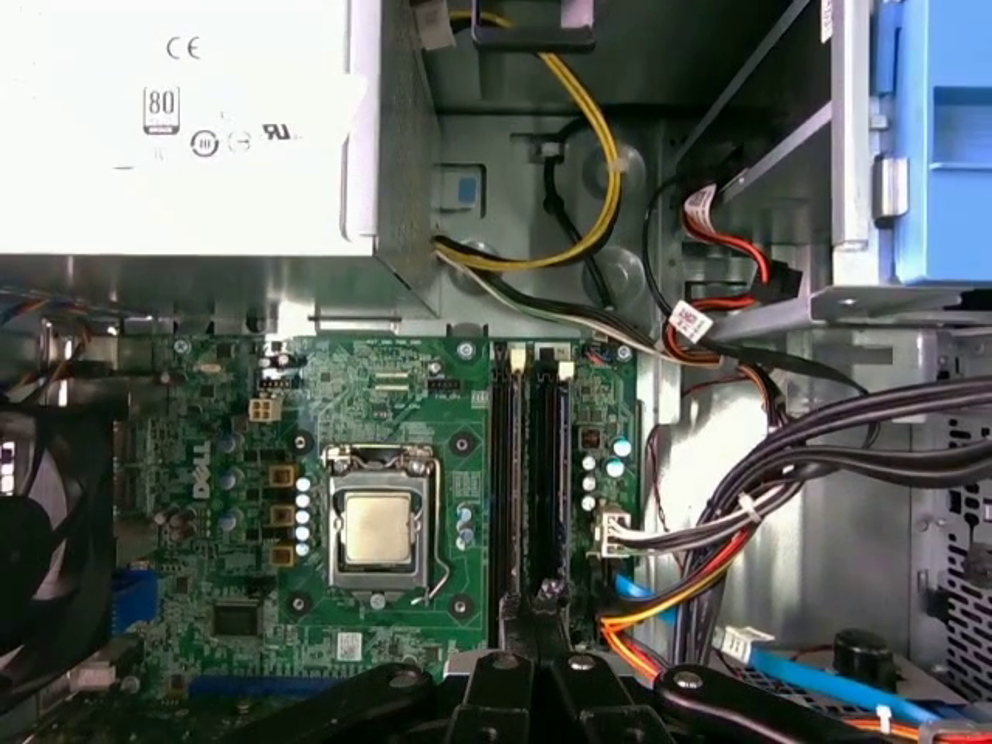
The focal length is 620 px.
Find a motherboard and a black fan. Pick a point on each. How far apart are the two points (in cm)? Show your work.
Motherboard: at (338, 489), depth ≈ 27.9 cm
Black fan: at (56, 450), depth ≈ 21.5 cm
Gap in the image plane ≈ 8.8 cm
Depth gap = 27.9 - 21.5 = 6.4 cm
Total distance = sqrt(gap in the image plane^2 + depth gap^2) = sqrt(8.8^2 + 6.4^2) = 10.9 cm
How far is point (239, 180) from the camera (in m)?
0.14
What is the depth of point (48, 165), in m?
0.14
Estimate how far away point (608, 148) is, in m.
0.22
